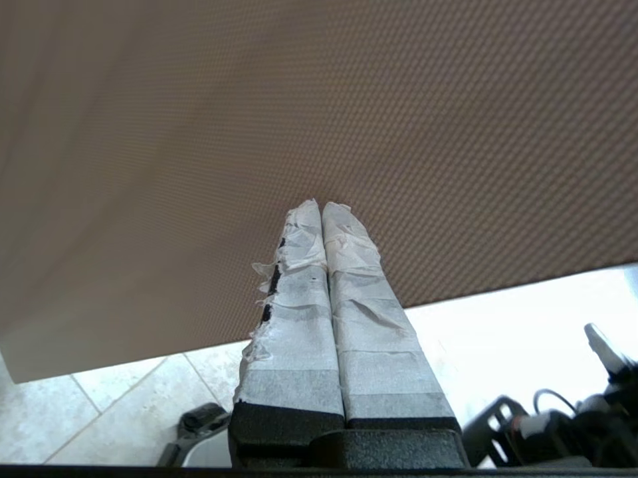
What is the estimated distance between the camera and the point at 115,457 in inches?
28.15

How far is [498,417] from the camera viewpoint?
0.775 metres

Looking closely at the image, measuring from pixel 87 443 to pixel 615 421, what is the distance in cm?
80.5

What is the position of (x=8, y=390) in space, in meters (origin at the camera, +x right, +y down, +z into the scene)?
(-0.497, 0.243, 0.639)

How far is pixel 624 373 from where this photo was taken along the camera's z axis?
2.018ft

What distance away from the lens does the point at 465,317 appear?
5.162ft

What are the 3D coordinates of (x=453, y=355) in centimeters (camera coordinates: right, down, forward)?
(43.4, 38.0, 143.4)

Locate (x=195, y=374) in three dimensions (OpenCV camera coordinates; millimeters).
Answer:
(-256, 278, 858)

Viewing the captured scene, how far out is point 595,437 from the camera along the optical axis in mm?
623

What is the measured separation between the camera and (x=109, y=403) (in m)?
0.733

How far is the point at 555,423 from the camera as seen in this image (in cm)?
68.7

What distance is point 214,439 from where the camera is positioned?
588mm

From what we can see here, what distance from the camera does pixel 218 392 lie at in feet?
2.895
